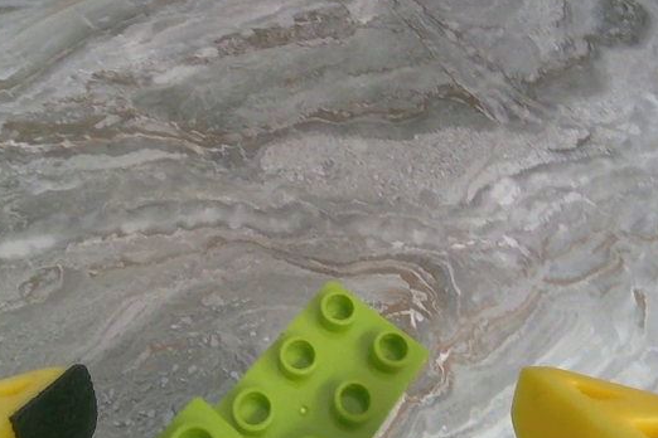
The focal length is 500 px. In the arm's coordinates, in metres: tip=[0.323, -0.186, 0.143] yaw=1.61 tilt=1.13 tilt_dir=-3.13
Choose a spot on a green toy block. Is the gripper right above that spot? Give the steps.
Green toy block: at (314, 400)
Going straight down, the gripper lands at: (295, 425)
Offset right in the image ~ 0.004 m
Offset up in the image ~ 0.006 m
Image right, in the arm's axes = (cos(yaw), sin(yaw)) = (cos(1.61), sin(1.61)) = (-0.039, 0.999)
Image up, in the arm's axes = (-sin(yaw), cos(yaw)) = (-0.999, -0.039)
Move = offset right * image right + offset up * image up = 0.004 * (-0.039, 0.999) + 0.006 * (-0.999, -0.039) = (-0.006, 0.004) m
Target = tip + move = (0.323, -0.186) + (-0.006, 0.004) = (0.317, -0.182) m
Length of the move = sqrt((-0.006)**2 + 0.004**2) = 0.007 m
Lined up (within 0.02 m)? 0.007 < 0.02, so yes
